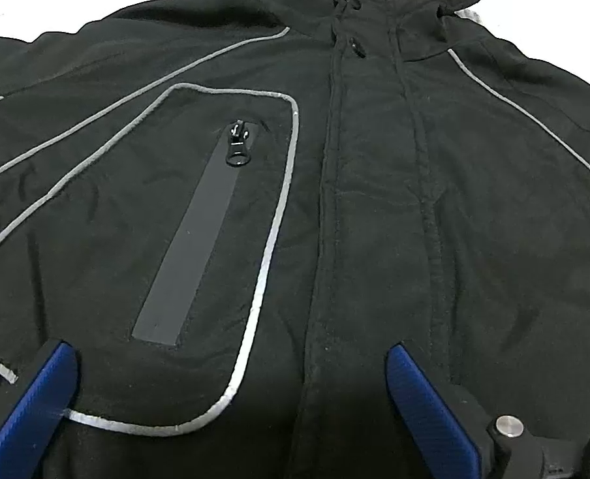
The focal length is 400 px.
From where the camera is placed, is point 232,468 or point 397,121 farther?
point 397,121

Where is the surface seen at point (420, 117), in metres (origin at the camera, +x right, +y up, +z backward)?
(0.063, 0.059, -0.185)

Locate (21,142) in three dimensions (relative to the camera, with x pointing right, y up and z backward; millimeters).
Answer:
(-124, 45, -149)

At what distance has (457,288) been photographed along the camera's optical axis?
12.1 centimetres

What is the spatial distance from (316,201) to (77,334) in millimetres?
90

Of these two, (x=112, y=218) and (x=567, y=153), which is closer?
(x=112, y=218)

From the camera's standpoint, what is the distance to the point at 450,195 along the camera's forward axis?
0.149 meters

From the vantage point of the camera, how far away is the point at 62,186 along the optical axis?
0.136 m

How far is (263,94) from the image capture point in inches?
7.46

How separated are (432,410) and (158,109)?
0.167 m

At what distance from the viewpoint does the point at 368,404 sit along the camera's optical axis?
97mm

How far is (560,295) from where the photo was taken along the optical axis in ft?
0.396

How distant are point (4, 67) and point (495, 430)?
0.306 metres

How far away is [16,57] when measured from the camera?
0.677ft

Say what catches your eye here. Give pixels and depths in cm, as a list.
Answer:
- black hooded jacket (431, 190): 15.0 cm
- zipped pocket (197, 228): 13.2 cm

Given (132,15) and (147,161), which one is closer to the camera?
(147,161)

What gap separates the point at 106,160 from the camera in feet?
0.487

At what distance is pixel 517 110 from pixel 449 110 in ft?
0.180
